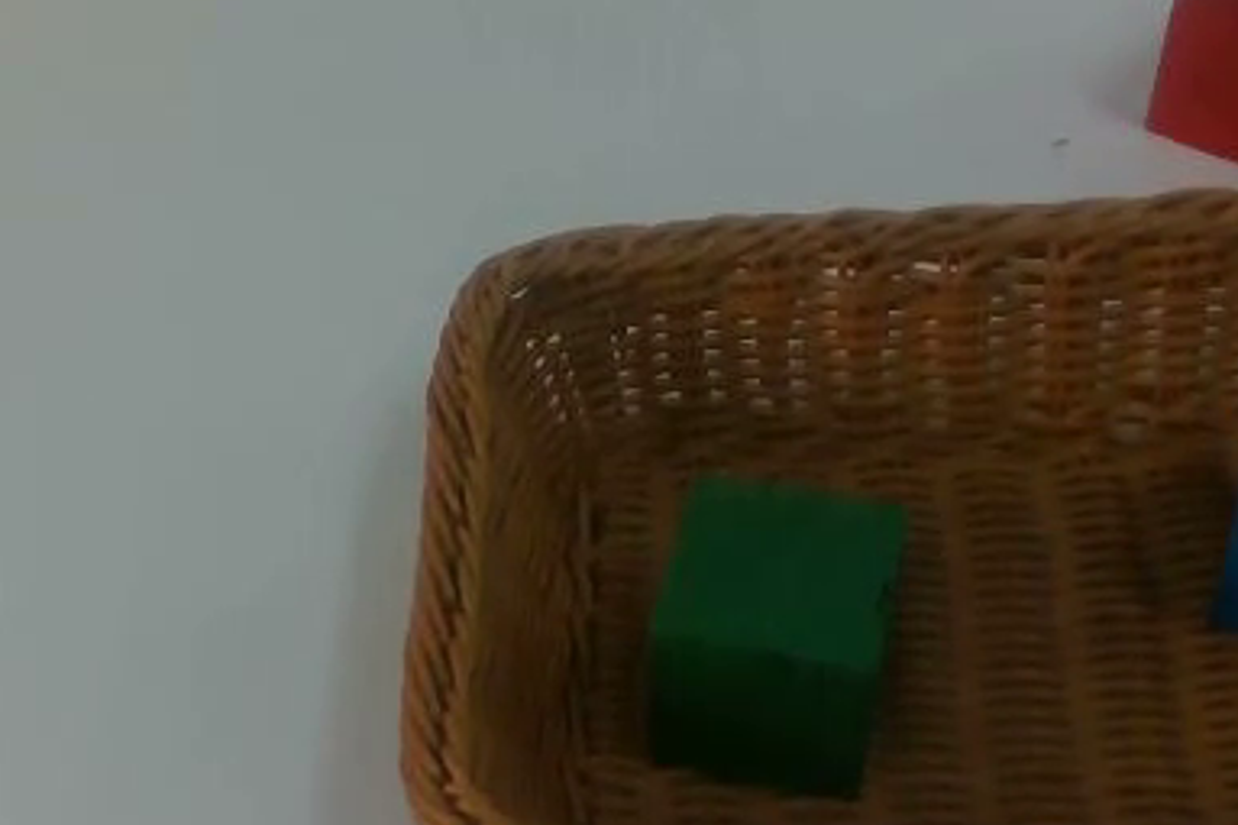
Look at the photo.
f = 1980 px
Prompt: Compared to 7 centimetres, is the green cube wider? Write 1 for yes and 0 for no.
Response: 0

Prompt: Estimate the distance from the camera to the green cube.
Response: 42.3 centimetres

